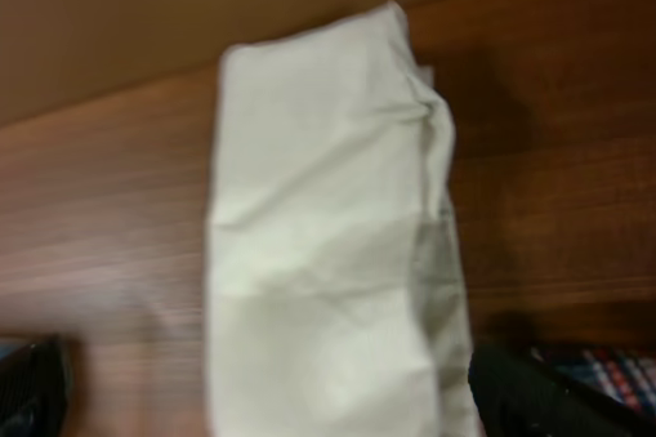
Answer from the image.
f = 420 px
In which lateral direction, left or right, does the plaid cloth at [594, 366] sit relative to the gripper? Right.
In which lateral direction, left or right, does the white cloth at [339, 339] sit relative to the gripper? Right.
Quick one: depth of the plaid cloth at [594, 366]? 23.7 centimetres.
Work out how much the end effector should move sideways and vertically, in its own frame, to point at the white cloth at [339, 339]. Right: 3.6 centimetres / down: 11.3 centimetres.
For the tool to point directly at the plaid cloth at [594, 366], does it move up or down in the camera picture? Down.
